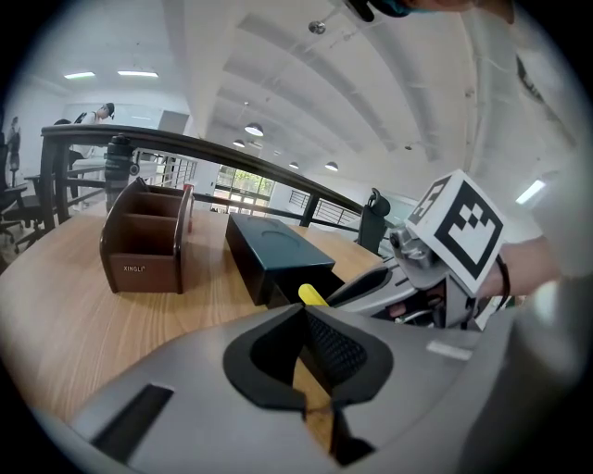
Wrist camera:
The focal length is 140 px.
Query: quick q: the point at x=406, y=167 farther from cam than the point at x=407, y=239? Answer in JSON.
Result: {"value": true}
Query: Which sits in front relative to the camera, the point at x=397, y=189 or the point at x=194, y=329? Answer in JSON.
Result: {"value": "point at x=194, y=329"}
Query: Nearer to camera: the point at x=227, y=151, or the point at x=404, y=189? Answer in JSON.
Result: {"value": "point at x=227, y=151"}
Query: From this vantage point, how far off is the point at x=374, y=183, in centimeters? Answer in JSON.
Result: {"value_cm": 474}
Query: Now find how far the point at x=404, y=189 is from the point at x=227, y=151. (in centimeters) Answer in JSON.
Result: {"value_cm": 539}
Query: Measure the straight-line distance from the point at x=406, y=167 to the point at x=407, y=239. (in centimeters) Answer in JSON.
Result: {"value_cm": 556}
